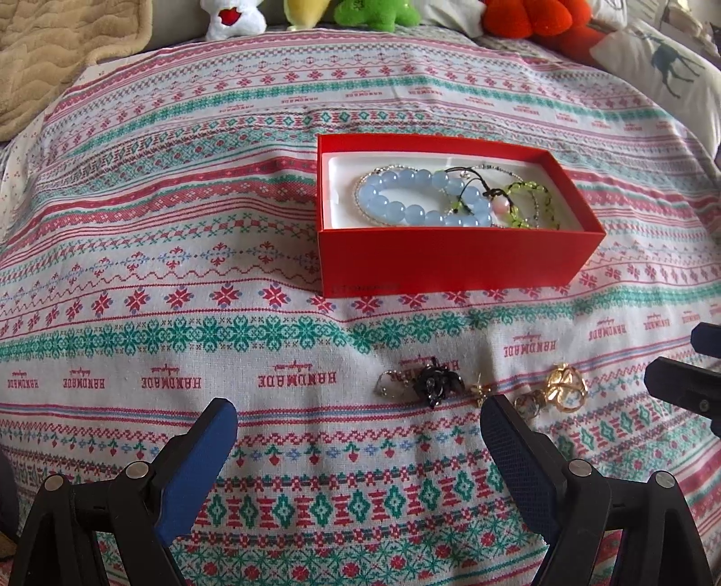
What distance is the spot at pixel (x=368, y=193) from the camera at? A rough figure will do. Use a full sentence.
Relative to the camera, the spot at pixel (x=368, y=193) sits at a depth of 190 millimetres.
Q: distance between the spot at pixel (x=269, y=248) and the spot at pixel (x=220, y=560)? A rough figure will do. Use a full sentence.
Between the spot at pixel (x=269, y=248) and the spot at pixel (x=220, y=560), the distance is 181 millimetres.
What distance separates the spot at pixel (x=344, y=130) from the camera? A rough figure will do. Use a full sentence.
In this image, the depth of the spot at pixel (x=344, y=130) is roughly 275 millimetres.
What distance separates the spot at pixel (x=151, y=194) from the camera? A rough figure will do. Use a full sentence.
From the viewpoint of this photo, the spot at pixel (x=151, y=194) is 231 millimetres away.
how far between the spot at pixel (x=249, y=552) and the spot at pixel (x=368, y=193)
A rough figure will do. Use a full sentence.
The spot at pixel (x=249, y=552) and the spot at pixel (x=368, y=193) are 205 millimetres apart.
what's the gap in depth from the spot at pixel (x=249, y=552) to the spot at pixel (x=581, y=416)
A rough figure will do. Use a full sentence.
The depth gap between the spot at pixel (x=249, y=552) and the farther spot at pixel (x=581, y=416) is 47 millimetres.
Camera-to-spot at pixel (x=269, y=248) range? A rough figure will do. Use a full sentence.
Along the camera's viewing axis, the spot at pixel (x=269, y=248) is 201 millimetres out.
